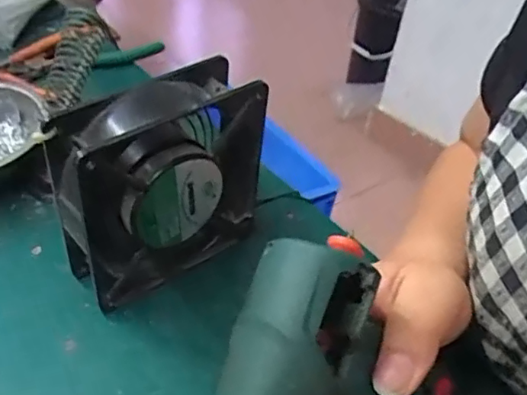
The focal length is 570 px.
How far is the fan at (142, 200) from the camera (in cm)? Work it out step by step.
Edges: (47, 175), (268, 88)
Real span: about 13.9 cm
Span in pixels = sqrt((268 - 47)^2 + (175 - 88)^2) = 238 px
Distance = focal length * real span / span in pixels = 570 * 13.9 / 238 = 33.3 cm
